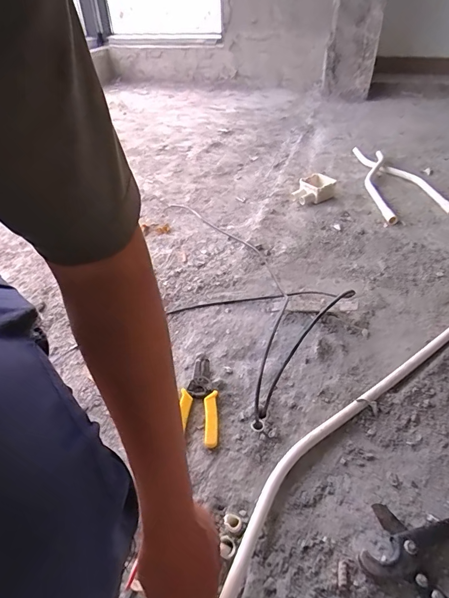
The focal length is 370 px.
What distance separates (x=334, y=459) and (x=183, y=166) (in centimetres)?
124.4

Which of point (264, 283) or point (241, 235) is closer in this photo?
point (264, 283)

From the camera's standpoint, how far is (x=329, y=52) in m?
2.16

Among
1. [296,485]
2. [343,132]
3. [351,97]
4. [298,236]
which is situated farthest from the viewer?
[351,97]

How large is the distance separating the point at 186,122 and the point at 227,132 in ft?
0.86

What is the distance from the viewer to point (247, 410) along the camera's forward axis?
56.3 cm

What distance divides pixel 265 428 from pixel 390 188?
35.45 inches

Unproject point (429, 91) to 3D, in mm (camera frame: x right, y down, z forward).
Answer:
(1144, -1161, 2051)

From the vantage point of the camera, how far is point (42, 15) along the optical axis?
172 mm

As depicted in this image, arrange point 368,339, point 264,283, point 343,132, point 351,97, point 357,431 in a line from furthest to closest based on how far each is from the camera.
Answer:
point 351,97
point 343,132
point 264,283
point 368,339
point 357,431

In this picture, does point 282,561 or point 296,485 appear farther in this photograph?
point 296,485

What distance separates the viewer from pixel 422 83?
1974mm

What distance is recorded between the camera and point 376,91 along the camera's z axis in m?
2.11

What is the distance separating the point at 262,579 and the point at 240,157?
144.1 cm

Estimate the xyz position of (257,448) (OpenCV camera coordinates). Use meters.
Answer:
(0.046, 0.212, 0.519)

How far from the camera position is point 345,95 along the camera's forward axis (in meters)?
2.07

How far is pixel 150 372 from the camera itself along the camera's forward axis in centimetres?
30.4

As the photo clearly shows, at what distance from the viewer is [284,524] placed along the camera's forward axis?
1.462 ft

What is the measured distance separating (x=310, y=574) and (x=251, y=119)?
2.06 m

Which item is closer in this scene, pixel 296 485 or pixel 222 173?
pixel 296 485

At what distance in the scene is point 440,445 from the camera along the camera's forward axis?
0.50 metres

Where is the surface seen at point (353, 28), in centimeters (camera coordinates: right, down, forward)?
(71.0, -149.3, 202.7)
